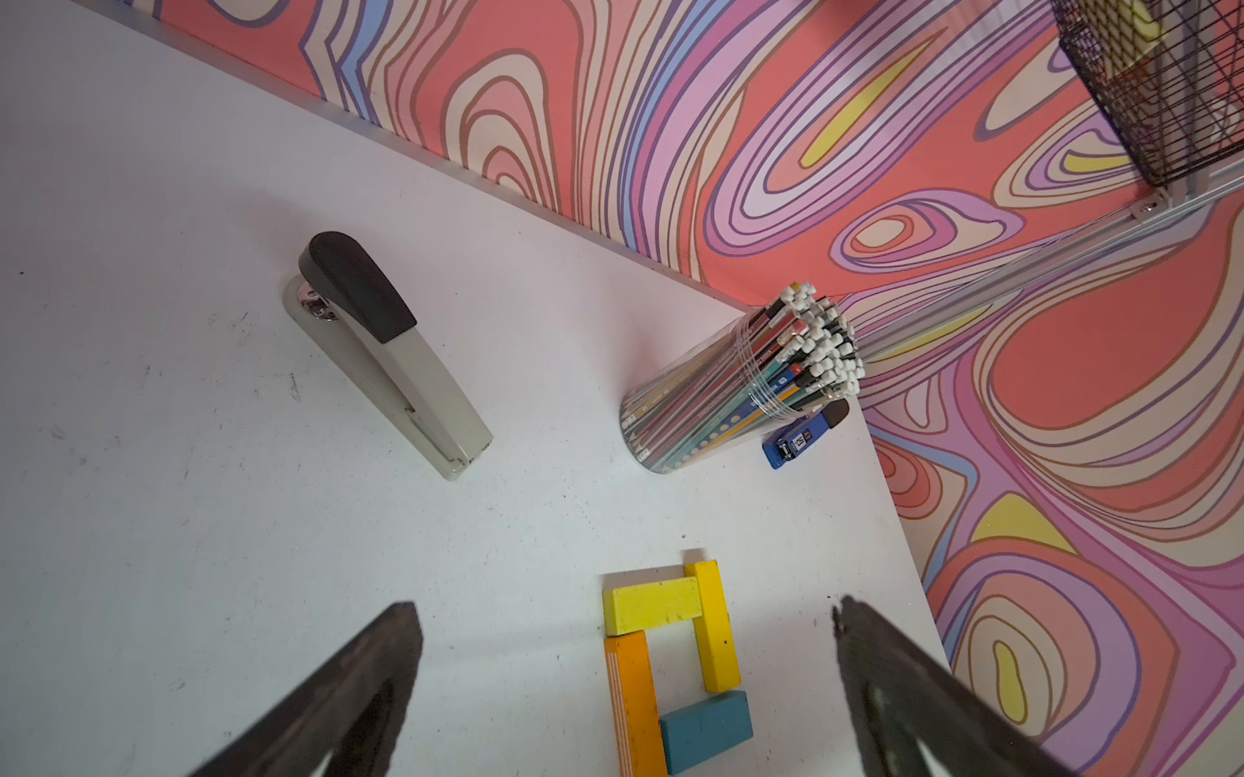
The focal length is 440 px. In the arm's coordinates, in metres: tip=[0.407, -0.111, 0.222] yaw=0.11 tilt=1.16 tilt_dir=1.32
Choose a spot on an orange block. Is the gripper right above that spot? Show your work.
Orange block: pixel (632, 689)
Spot straight below the gripper: (384, 658)
Error right in the picture: about 0.157 m
Error up in the picture: about -0.014 m
Picture right, in the arm's axes = (cos(yaw), sin(yaw)) = (cos(0.11), sin(0.11)) = (0.994, 0.110)
Picture up, in the arm's axes = (-sin(yaw), cos(yaw)) = (-0.110, 0.994)
Move = error right * picture right + error up * picture up = 0.157 * (0.994, 0.110) + (-0.014) * (-0.110, 0.994) = (0.158, 0.003) m
New position = tip + move = (0.407, -0.111) + (0.158, 0.003) = (0.565, -0.108) m
Length of the move = sqrt(0.158^2 + 0.003^2) = 0.158 m
Lined up (within 0.02 m)? 0.158 >= 0.02, so no
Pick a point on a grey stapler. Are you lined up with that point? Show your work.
Grey stapler: pixel (343, 303)
Spot straight below the gripper: (384, 658)
Error right in the picture: about -0.075 m
Error up in the picture: about 0.153 m
Picture right, in the arm's axes = (cos(yaw), sin(yaw)) = (cos(0.11), sin(0.11)) = (0.994, 0.110)
Picture up, in the arm's axes = (-sin(yaw), cos(yaw)) = (-0.110, 0.994)
Move = error right * picture right + error up * picture up = -0.075 * (0.994, 0.110) + 0.153 * (-0.110, 0.994) = (-0.091, 0.144) m
New position = tip + move = (0.407, -0.111) + (-0.091, 0.144) = (0.316, 0.033) m
Length of the move = sqrt((-0.091)^2 + 0.144^2) = 0.170 m
Lined up (within 0.02 m)? 0.170 >= 0.02, so no
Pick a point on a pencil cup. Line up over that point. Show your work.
Pencil cup: pixel (710, 403)
Spot straight below the gripper: (384, 658)
Error right in the picture: about 0.160 m
Error up in the picture: about 0.153 m
Picture right, in the arm's axes = (cos(yaw), sin(yaw)) = (cos(0.11), sin(0.11)) = (0.994, 0.110)
Picture up, in the arm's axes = (-sin(yaw), cos(yaw)) = (-0.110, 0.994)
Move = error right * picture right + error up * picture up = 0.160 * (0.994, 0.110) + 0.153 * (-0.110, 0.994) = (0.142, 0.170) m
New position = tip + move = (0.407, -0.111) + (0.142, 0.170) = (0.549, 0.059) m
Length of the move = sqrt(0.142^2 + 0.170^2) = 0.222 m
Lined up before the move (within 0.02 m)? 0.222 >= 0.02, so no
